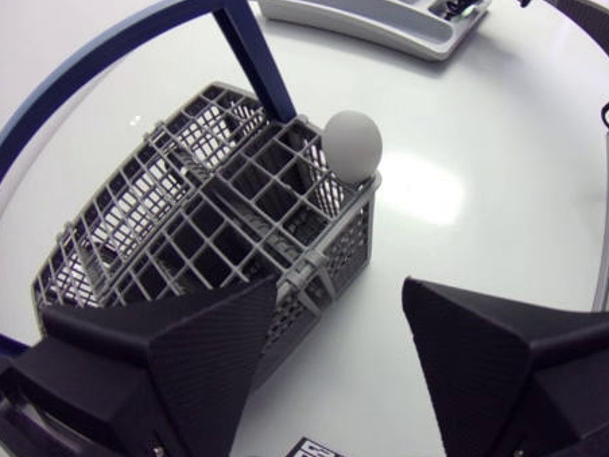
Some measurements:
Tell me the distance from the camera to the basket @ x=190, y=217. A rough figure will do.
That's 16 centimetres.
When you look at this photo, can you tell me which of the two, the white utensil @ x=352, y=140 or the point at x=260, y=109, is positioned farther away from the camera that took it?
That would be the point at x=260, y=109.
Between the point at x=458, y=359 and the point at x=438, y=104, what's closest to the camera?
The point at x=458, y=359, by the look of it.
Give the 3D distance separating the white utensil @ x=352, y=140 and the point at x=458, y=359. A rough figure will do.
Around 9 centimetres, point to point.
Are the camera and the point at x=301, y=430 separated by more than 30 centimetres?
No
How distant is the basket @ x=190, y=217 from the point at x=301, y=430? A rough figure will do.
Straight line: 18 centimetres.
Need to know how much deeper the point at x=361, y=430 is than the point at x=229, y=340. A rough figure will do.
About 12 centimetres.
